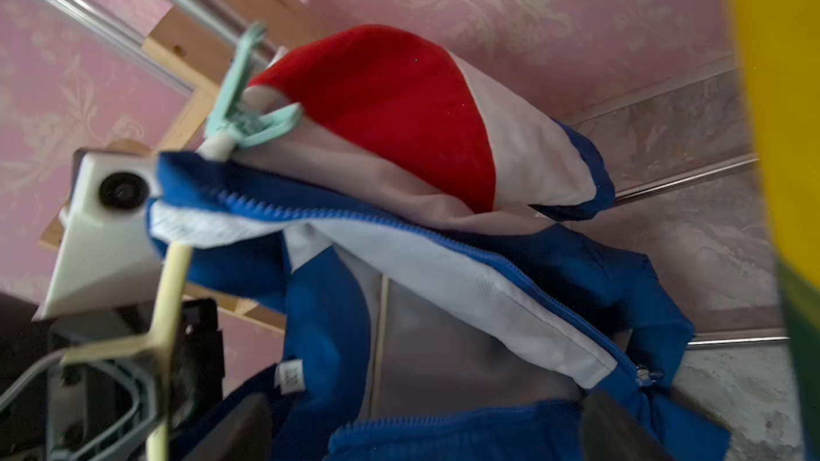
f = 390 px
Q1. How much left-right adjustment before the fingers are lined up with the mint clothespin? Report lengths in inches.
A1. Best guess: 3.0 in left.

Q2. Up or down, going by the wrist camera, to point the end effector at the mint clothespin?
A2. Up from the camera's view.

Q3. What's the along-axis gap between the gripper tips and the mint clothespin? Report lengths in inches.
A3. Something like 3.9 in.

